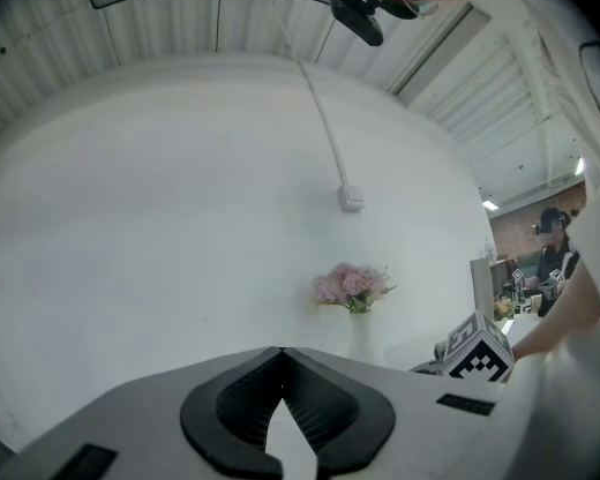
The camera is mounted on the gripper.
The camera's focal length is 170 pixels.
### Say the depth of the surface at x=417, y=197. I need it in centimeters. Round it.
86 centimeters

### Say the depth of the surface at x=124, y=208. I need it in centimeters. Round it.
40 centimeters

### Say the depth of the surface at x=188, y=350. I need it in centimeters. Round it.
36 centimeters

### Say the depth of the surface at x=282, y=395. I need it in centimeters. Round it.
9 centimeters

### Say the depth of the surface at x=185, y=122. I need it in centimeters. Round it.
56 centimeters

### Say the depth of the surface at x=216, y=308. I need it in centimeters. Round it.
42 centimeters

